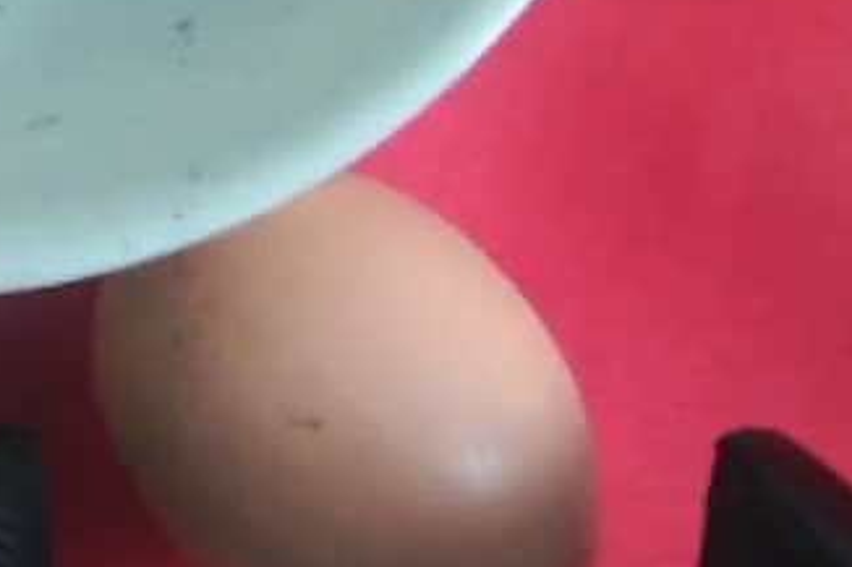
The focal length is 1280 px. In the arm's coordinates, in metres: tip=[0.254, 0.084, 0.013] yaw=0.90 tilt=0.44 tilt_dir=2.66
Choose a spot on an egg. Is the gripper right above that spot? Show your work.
Egg: pixel (343, 411)
Spot straight below the gripper: (388, 525)
Offset right in the picture ~ -0.004 m
Offset up in the picture ~ 0.011 m
Picture right, in the arm's axes = (cos(yaw), sin(yaw)) = (cos(0.90), sin(0.90)) = (0.622, 0.783)
Picture up, in the arm's axes = (-sin(yaw), cos(yaw)) = (-0.783, 0.622)
Move = offset right * picture right + offset up * picture up = -0.004 * (0.622, 0.783) + 0.011 * (-0.783, 0.622) = (-0.011, 0.004) m
New position = tip + move = (0.254, 0.084) + (-0.011, 0.004) = (0.243, 0.088) m
Length of the move = sqrt((-0.011)**2 + 0.004**2) = 0.012 m
Lined up (within 0.02 m)? 0.012 < 0.02, so yes
